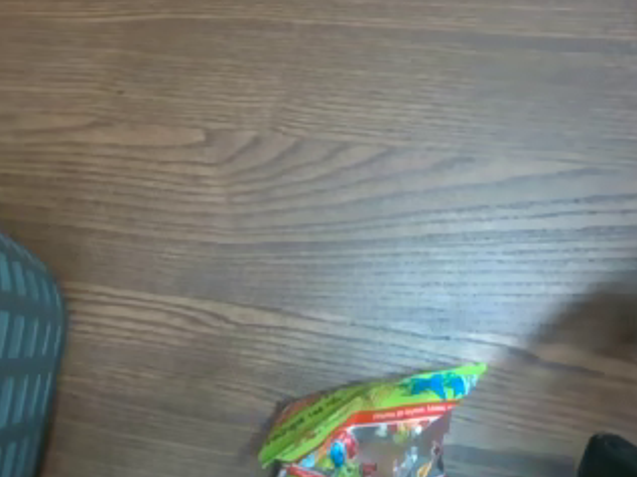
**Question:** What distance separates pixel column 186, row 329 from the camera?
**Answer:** about 449 millimetres

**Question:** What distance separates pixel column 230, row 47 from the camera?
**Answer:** about 487 millimetres

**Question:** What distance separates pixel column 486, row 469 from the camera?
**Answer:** about 433 millimetres

